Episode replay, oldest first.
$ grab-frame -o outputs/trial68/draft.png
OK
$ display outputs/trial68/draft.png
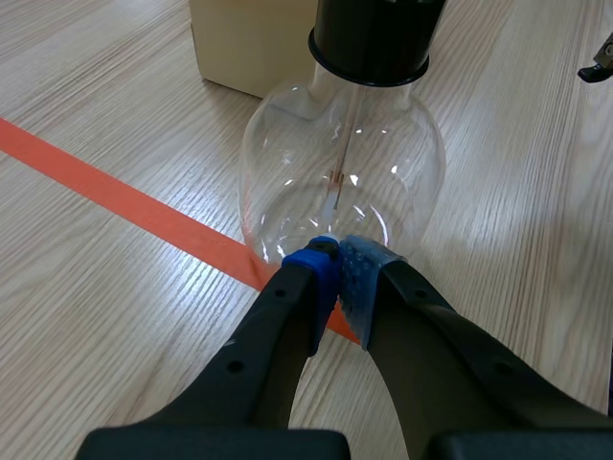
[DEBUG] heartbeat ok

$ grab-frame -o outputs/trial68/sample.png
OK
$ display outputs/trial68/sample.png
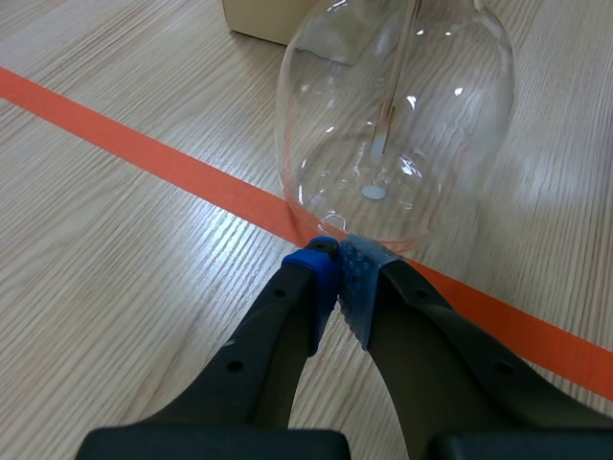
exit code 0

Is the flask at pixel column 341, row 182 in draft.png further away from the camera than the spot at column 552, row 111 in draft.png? no
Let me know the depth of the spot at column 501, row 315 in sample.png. approx. 0.166 m
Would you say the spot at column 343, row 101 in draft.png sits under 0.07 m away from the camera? no
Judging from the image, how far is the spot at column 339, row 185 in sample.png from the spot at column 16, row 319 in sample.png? approx. 0.163 m
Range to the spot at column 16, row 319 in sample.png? approx. 0.166 m
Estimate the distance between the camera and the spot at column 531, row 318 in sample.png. approx. 0.165 m
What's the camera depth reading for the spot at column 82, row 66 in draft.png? approx. 0.288 m
